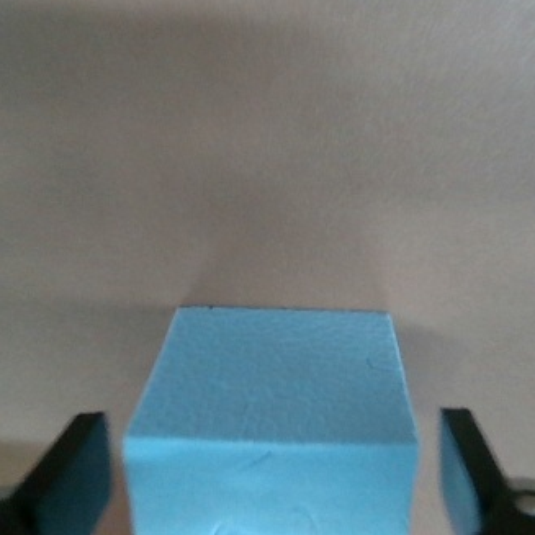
Q: Am I, at my fingertips, closer than 3.5 inches to the light blue matte foam cube at x=270, y=444? Yes or no?
A: yes
